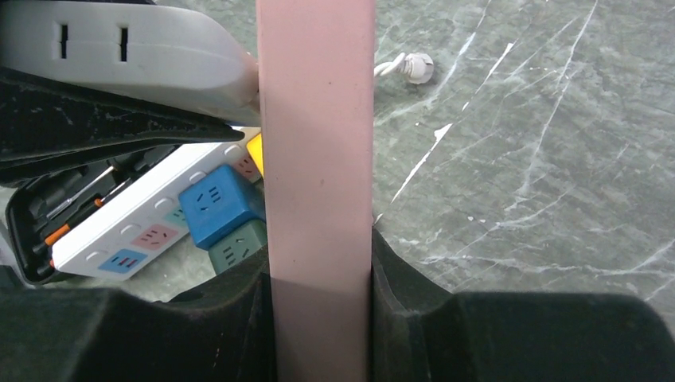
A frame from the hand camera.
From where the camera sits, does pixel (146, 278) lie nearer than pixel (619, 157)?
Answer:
No
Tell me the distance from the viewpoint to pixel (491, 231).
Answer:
12.3 in
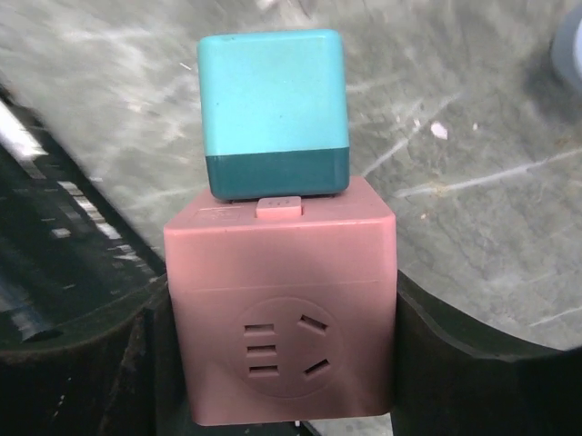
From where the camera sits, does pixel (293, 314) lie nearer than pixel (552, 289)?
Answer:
Yes
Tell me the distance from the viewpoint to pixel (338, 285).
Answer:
3.8 in
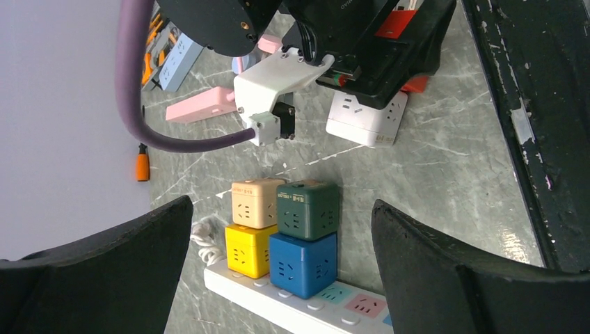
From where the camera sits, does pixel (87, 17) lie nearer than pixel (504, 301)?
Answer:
No
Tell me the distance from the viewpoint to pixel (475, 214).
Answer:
10.6 in
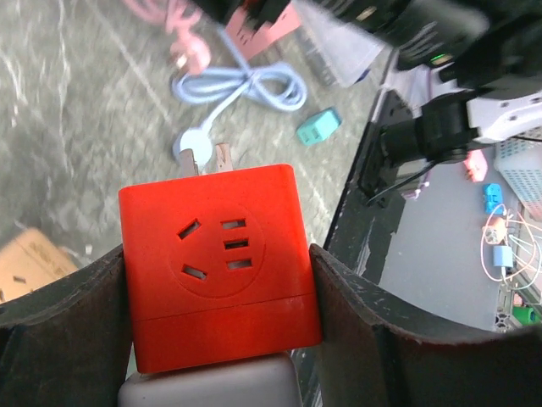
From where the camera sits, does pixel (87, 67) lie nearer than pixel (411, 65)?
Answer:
No
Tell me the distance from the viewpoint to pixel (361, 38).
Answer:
20.8 in
